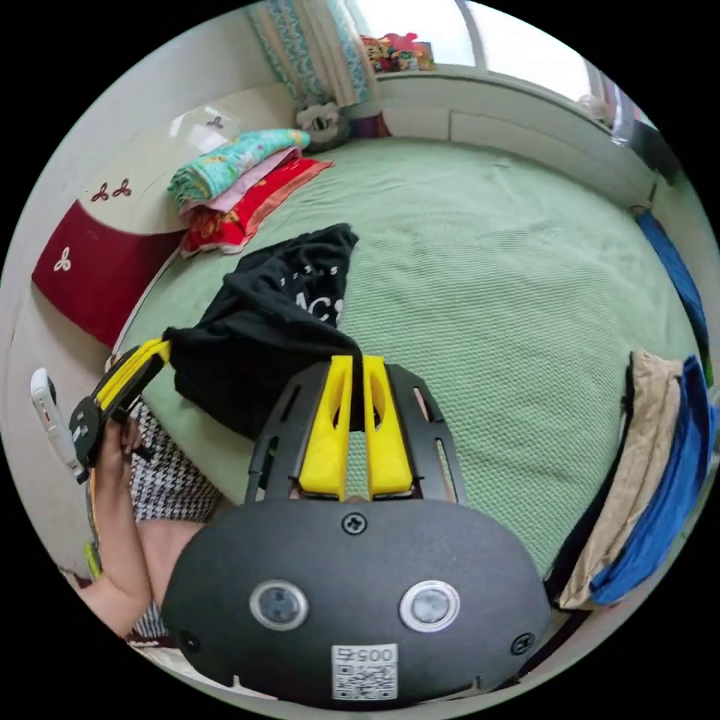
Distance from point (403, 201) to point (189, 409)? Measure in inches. 26.8 in
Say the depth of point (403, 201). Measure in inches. 17.0 in
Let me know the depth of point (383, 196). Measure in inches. 18.2 in
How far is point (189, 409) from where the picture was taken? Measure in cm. 33.0 cm
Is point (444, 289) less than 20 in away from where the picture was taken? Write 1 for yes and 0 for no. 1
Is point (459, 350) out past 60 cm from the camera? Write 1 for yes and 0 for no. 0
